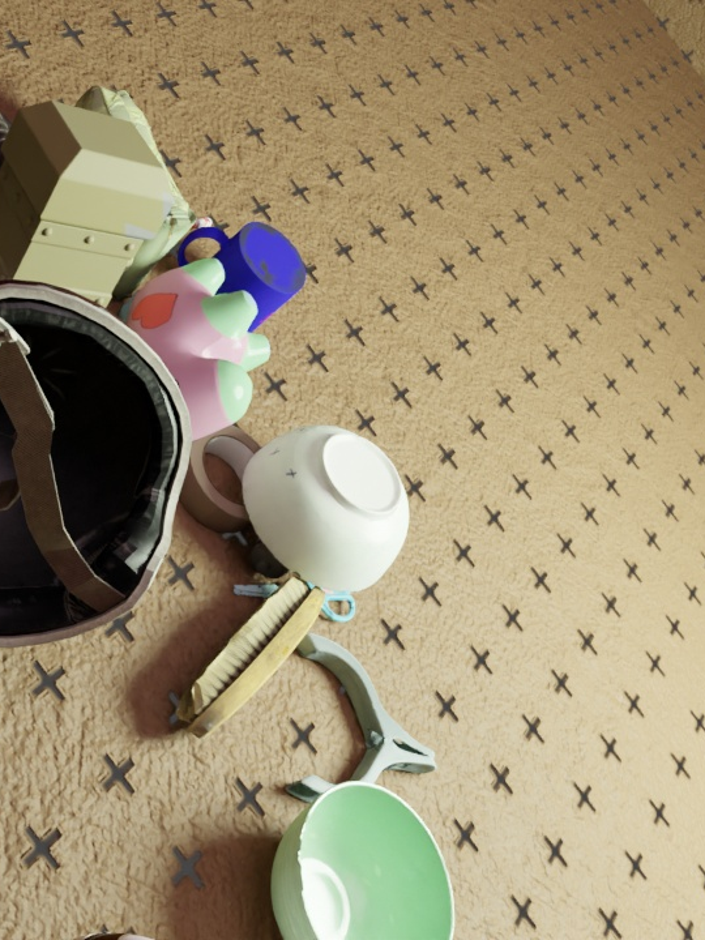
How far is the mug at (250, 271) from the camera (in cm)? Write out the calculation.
Edges: (194, 227), (282, 306)
Real size across the line of sight ≈ 11.2 cm
Size in pixels = √((282 − 194)² + (306 − 227)²) = 118 px
Focal length ≈ 1200 px
Depth = focal length × real size / size in pixels = 1200 × 11.2 / 118 = 113.9 cm
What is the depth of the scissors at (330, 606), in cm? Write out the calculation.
Edges: (233, 591), (356, 609)
Real size across the line of sight ≈ 10.9 cm
Size in pixels = √((356 − 233)² + (609 − 591)²) = 124 px
Depth = focal length × real size / size in pixels = 1200 × 10.9 / 124 = 105.5 cm
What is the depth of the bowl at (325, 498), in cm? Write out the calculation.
Edges: (244, 507), (409, 507)
Real size across the line of sight ≈ 14.1 cm
Size in pixels = 409 − 244 = 165 px
Depth = focal length × real size / size in pixels = 1200 × 14.1 / 165 = 102.5 cm
